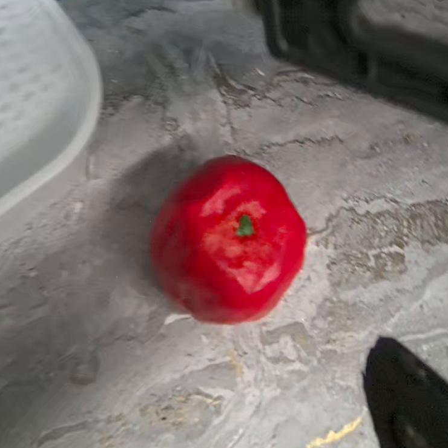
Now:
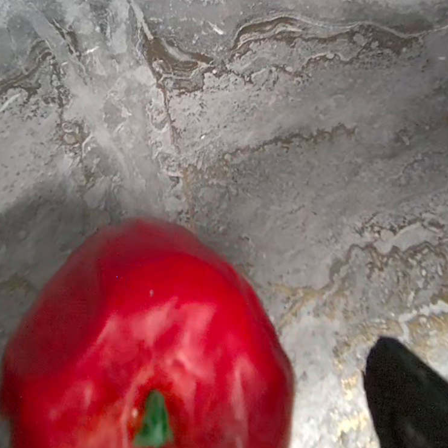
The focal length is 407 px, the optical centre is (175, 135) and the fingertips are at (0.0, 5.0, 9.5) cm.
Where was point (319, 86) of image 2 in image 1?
[323, 111]
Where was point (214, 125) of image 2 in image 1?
[257, 128]
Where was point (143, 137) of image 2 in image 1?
[214, 131]
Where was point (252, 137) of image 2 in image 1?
[280, 137]
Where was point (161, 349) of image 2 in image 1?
[248, 198]
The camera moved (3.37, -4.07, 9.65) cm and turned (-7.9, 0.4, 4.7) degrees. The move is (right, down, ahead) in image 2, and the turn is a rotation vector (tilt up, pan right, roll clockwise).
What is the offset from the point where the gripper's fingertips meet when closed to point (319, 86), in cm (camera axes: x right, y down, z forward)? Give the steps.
Match in image 1: (323, 111)
Lens distortion: small
Without the rotation = (323, 111) rotated by (7.9, -0.4, -4.7) degrees = (318, 42)
Parallax in y = 42 - 86 = -44 px
Pixels from centre = 42 - 135 = -93 px
Depth = (focal length × move down - pixels from centre × move ahead) / parallax = (407 × (-4.07) - (-93) × 9.65) / (-44) = (-1656.49 - (-897.45)) / (-44) = -759.04 / (-44) = 17.3 cm
Right of the camera = (x - centre x) × depth / focal length = (319 - 175) × 17.3 / 407 = 6.1 cm
Down from the camera = (y - centre y) × depth / focal length = (86 - 135) × 17.3 / 407 = -2.1 cm
From the fingertips = (right, down, depth) - fingertips = (6.1, -2.1, 17.3) - (0.0, 5.0, 9.5) = (6.1, -7.1, 7.8) cm
Would the fingertips close on that exact spot? no
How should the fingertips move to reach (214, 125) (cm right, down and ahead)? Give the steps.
Match in image 1: (257, 128)
Lens distortion: small
Without the rotation = (257, 128) rotated by (7.9, -0.4, -4.7) degrees = (252, 65)
Parallax in y = 65 - 125 = -60 px
Pixels from centre = 65 - 135 = -70 px
Depth = (focal length × move down - pixels from centre × move ahead) / parallax = (407 × (-4.07) - (-70) × 9.65) / (-60) = (-1656.49 - (-675.5)) / (-60) = -980.99 / (-60) = 16.3 cm
Right of the camera = (x - centre x) × depth / focal length = (214 - 175) × 16.3 / 407 = 1.6 cm
Down from the camera = (y - centre y) × depth / focal length = (125 - 135) × 16.3 / 407 = -0.4 cm
From the fingertips = (right, down, depth) - fingertips = (1.6, -0.4, 16.3) - (0.0, 5.0, 9.5) = (1.6, -5.4, 6.8) cm
Would the fingertips close on that exact spot? no
